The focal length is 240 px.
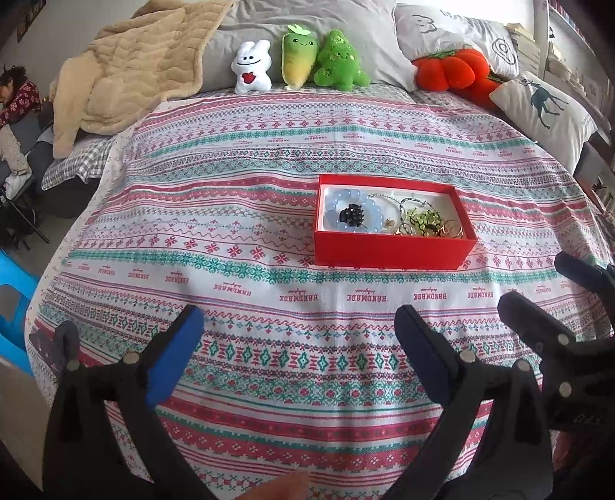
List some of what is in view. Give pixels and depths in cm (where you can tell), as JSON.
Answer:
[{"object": "red jewelry box", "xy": [392, 246], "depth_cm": 21.8}, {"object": "beige blanket", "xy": [131, 65]}, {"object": "deer pillow", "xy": [542, 106]}, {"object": "pale blue bead bracelet", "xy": [374, 221]}, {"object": "patterned bedspread", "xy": [231, 215], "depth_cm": 28.8}, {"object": "white bunny plush", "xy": [252, 67], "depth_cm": 53.0}]

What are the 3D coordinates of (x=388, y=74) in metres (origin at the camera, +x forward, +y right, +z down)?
(0.598, 0.303, -0.557)

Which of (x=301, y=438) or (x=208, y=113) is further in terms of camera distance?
(x=208, y=113)

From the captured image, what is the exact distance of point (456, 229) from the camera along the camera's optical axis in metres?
0.228

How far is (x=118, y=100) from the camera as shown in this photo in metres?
0.556

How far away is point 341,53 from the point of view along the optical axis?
49.3cm

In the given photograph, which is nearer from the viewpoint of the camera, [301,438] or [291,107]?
[301,438]

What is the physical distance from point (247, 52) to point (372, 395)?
792mm

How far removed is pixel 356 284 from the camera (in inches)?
9.16

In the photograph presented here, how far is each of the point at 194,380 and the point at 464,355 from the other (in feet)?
0.694

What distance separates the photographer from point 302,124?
426 millimetres

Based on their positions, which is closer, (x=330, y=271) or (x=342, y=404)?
(x=342, y=404)

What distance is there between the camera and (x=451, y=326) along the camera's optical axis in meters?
0.196

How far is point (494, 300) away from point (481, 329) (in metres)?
0.042

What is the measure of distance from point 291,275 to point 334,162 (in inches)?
7.66

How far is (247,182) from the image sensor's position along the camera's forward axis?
1.106 ft

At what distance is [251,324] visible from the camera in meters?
0.212

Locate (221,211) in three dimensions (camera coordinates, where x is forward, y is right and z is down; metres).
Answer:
(0.299, -0.099, -0.041)
